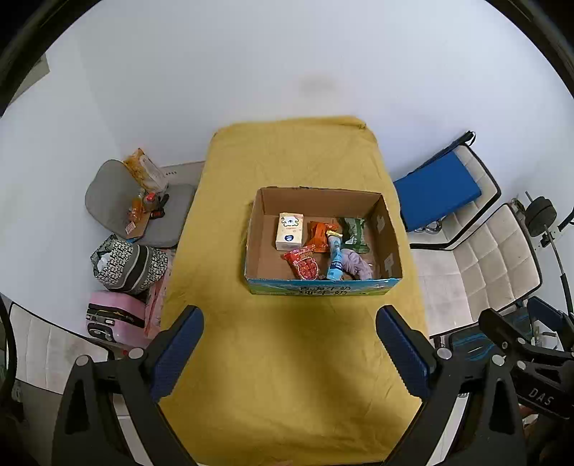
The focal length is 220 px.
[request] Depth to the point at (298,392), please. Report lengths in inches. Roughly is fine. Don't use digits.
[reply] fifteen inches
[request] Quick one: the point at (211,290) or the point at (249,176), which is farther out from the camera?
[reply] the point at (249,176)
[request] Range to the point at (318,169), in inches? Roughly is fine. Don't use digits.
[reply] twenty-nine inches
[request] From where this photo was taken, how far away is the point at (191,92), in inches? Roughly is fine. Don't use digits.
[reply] twenty-eight inches
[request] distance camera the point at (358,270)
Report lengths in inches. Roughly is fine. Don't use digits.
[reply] twenty inches
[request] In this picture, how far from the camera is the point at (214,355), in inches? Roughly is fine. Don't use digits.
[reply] seventeen inches
